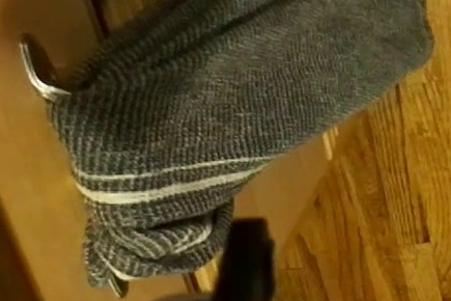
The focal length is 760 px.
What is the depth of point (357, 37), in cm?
52.3
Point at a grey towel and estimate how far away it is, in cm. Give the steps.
Pixel: (286, 36)
Endpoints: (150, 7), (283, 152)
Size in the image = sqrt((283 - 150)^2 + (152 - 7)^2) = 197 px
True size ≈ 10.8 cm
Distance from the camera = focal length * true size / size in the image = 760 * 10.8 / 197 = 41.7 cm
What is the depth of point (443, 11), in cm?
106.0
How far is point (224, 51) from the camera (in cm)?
38.1
